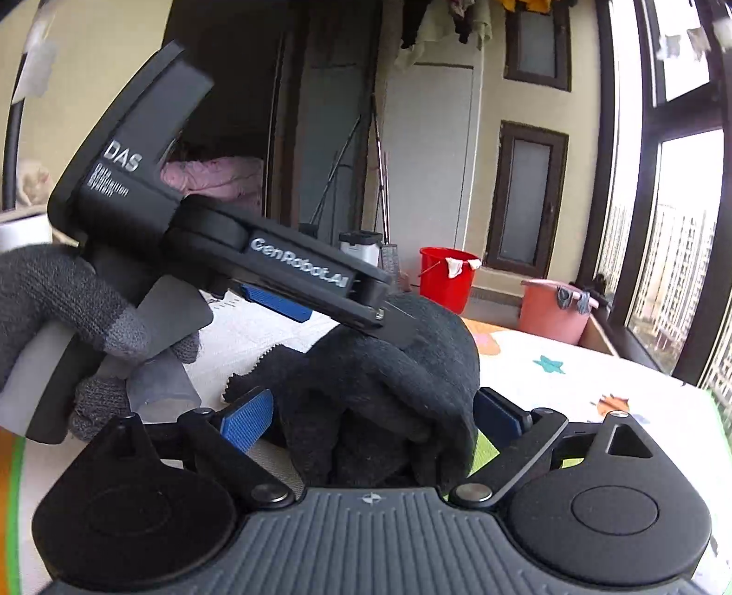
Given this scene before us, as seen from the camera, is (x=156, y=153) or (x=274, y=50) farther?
(x=274, y=50)

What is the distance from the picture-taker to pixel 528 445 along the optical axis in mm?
70

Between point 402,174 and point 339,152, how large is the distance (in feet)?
1.420

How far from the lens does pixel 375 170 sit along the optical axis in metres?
2.139

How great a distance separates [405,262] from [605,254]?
4.270 ft

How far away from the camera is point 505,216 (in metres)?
2.042

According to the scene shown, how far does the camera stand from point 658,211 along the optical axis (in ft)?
3.423

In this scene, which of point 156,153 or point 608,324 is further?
point 608,324

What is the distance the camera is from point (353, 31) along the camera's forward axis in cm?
176.4

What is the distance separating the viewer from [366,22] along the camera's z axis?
1781 millimetres

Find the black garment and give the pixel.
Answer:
(387,380)

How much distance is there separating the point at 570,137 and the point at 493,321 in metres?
1.272

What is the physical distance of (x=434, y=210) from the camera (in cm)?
212.9

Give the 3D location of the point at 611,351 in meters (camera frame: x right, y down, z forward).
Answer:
(0.996, 0.209, 1.135)

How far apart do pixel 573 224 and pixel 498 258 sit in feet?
1.821

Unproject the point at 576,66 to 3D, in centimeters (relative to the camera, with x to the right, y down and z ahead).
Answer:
(132.3, -149.5, 152.5)

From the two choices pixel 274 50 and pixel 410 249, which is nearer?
pixel 274 50

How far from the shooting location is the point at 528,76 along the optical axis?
1687mm
